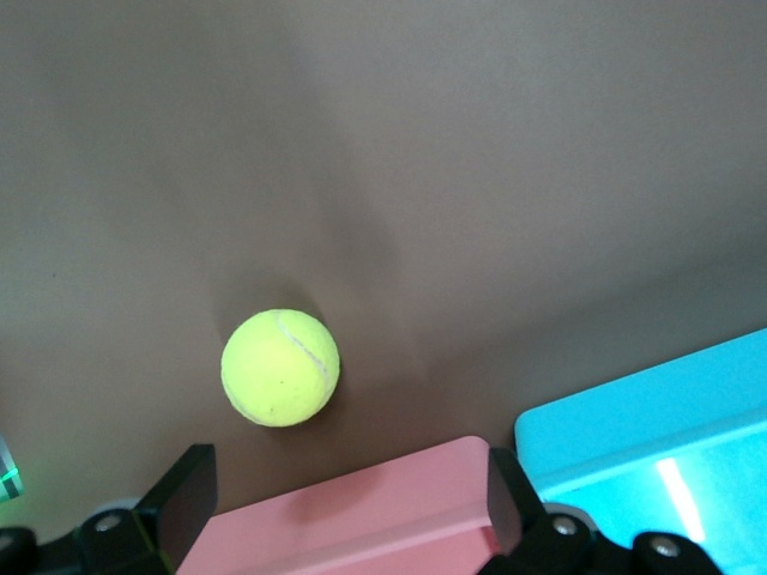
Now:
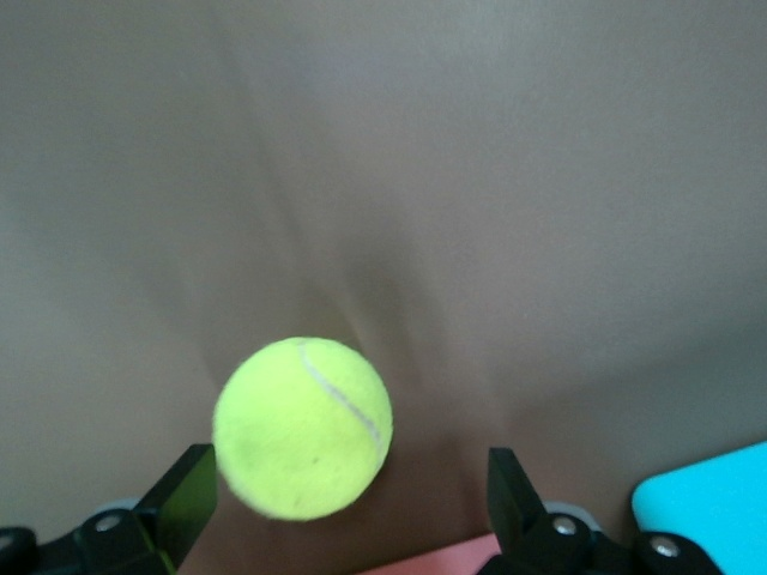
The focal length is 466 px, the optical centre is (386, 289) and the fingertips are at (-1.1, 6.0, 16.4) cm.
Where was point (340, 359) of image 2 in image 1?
[301, 322]
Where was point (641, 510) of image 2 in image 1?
[522, 433]
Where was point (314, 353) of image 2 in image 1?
[285, 318]
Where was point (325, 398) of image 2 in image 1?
[289, 344]
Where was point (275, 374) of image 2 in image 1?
[258, 333]
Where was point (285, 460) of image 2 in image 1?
[263, 387]
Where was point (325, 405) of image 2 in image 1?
[289, 349]
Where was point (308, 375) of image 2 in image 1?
[279, 331]
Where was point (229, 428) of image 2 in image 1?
[230, 366]
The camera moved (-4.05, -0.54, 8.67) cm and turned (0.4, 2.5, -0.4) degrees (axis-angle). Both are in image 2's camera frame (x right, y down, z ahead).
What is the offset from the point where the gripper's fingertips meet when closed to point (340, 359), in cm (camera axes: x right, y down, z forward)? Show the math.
In image 1: (301, 322)
Lens distortion: small
With the camera's turn undone = (301, 322) rotated by (-0.4, -2.5, 0.4) degrees = (280, 325)
Parallax in x = 280 − 340 = -60 px
Pixels from centre = 280 − 386 = -106 px
Depth = (focal length × move right − pixels from centre × move ahead) / parallax = (466 × (-4.05) − (-106) × 8.67) / (-60) = (-1887.3 − (-919.02)) / (-60) = -968.28 / (-60) = 16.1 cm
Right of the camera = (x − centre x) × depth / focal length = (340 − 386) × 16.1 / 466 = -1.6 cm
Down from the camera = (y − centre y) × depth / focal length = (359 − 289) × 16.1 / 466 = 2.4 cm
From the fingertips = (right, down, depth) − fingertips = (-1.6, 2.4, 16.1) − (-1.1, 6.0, 16.4) = (-0.5, -3.6, -0.3) cm
Between the fingers? no
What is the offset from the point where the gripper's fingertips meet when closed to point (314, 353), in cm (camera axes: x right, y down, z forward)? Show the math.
In image 1: (285, 318)
Lens distortion: small
With the camera's turn undone = (285, 318) rotated by (-0.4, -2.5, 0.4) degrees = (263, 321)
Parallax in x = 263 − 314 = -51 px
Pixels from centre = 263 − 386 = -123 px
Depth = (focal length × move right − pixels from centre × move ahead) / parallax = (466 × (-4.05) − (-123) × 8.67) / (-51) = (-1887.3 − (-1066.41)) / (-51) = -820.89 / (-51) = 16.1 cm
Right of the camera = (x − centre x) × depth / focal length = (314 − 386) × 16.1 / 466 = -2.5 cm
Down from the camera = (y − centre y) × depth / focal length = (353 − 289) × 16.1 / 466 = 2.2 cm
From the fingertips = (right, down, depth) − fingertips = (-2.5, 2.2, 16.1) − (-1.1, 6.0, 16.4) = (-1.4, -3.8, -0.3) cm
Between the fingers? no
